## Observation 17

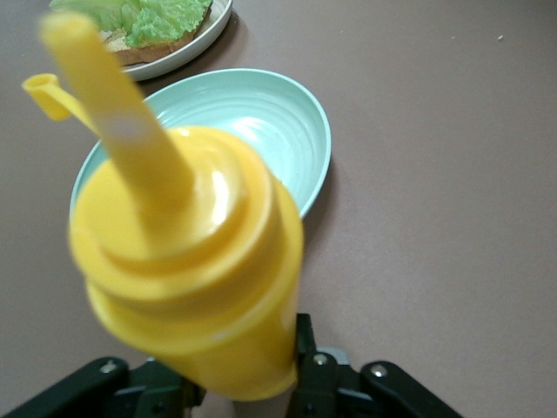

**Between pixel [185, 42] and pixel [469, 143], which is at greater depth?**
Pixel [185, 42].

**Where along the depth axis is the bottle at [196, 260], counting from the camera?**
5.4 centimetres.

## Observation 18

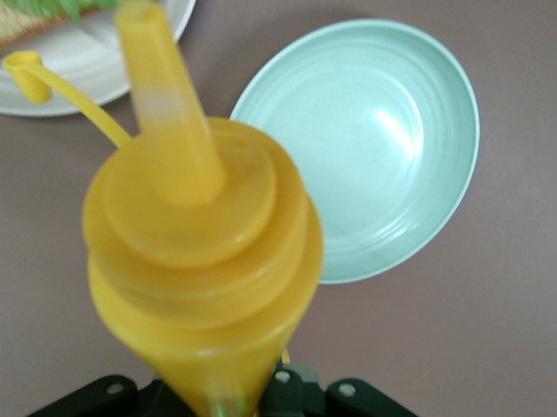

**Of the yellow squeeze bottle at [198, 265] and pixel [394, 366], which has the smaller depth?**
The yellow squeeze bottle at [198, 265].

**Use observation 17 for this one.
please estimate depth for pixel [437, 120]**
24.7 centimetres.

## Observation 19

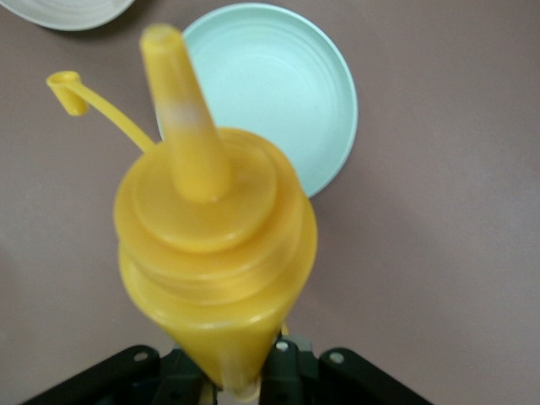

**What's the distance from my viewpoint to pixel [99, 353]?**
53.7 centimetres.

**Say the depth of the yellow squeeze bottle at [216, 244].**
6.0 centimetres.

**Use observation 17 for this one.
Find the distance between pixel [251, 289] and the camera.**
6.2 centimetres.

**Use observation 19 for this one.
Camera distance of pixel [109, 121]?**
36.3 centimetres.

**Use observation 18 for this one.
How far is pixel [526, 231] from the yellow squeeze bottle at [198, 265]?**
41.7 centimetres.

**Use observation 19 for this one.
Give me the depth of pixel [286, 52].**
31.2 centimetres.

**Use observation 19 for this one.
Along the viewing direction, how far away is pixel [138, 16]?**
31.5 centimetres.

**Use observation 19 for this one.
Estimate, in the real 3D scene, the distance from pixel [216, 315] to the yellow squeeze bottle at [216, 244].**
1.6 centimetres.

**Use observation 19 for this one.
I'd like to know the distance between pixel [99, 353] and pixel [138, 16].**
51.0 centimetres.

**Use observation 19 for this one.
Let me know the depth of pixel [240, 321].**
6.7 centimetres.

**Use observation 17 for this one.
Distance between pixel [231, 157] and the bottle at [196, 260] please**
1.9 centimetres.

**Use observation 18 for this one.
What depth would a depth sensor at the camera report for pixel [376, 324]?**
39.7 centimetres.

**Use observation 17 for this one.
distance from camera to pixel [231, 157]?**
5.9 centimetres.

